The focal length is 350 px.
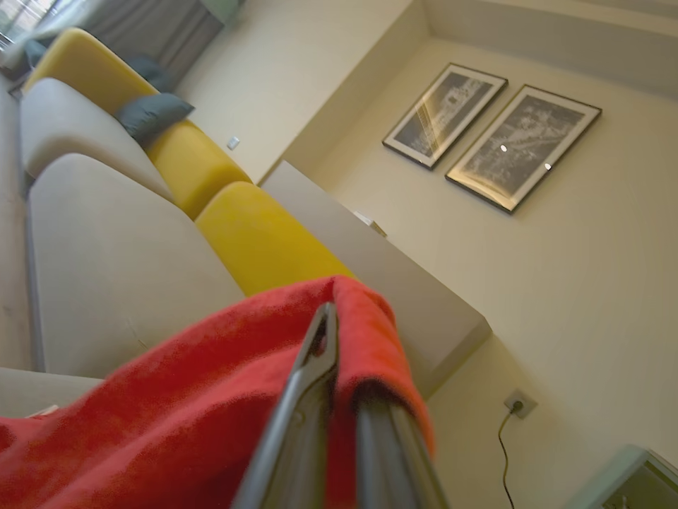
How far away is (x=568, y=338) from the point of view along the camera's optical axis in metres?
1.164

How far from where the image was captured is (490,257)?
1.429 metres

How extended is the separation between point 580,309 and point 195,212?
1571mm

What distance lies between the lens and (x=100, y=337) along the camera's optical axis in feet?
2.213

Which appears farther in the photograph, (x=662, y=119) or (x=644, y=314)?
(x=662, y=119)

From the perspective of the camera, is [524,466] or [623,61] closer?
[524,466]

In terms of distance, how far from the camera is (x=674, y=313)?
3.468ft

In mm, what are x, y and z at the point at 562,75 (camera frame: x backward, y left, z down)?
(-1615, -1053, -840)

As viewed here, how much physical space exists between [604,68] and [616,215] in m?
0.757

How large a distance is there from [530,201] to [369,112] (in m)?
1.110

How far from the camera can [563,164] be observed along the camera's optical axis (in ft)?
4.702

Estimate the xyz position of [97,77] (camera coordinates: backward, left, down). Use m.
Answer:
(-1.875, 1.324, -0.970)

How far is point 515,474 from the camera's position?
1075mm

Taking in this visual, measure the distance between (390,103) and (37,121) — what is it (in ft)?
5.620

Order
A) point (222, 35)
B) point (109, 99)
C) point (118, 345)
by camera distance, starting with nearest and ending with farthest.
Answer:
point (118, 345) < point (109, 99) < point (222, 35)

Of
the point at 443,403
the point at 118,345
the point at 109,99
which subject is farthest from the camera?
the point at 109,99

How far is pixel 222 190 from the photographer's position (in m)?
1.516

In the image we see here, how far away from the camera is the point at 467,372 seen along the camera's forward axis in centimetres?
127.3

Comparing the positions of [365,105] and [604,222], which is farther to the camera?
[365,105]

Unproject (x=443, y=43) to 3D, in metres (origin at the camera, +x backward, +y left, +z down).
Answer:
(-2.082, -0.628, -1.268)

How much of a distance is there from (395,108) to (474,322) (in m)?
1.407

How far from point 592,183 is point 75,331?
1.716 meters

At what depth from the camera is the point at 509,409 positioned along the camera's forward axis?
3.798 feet
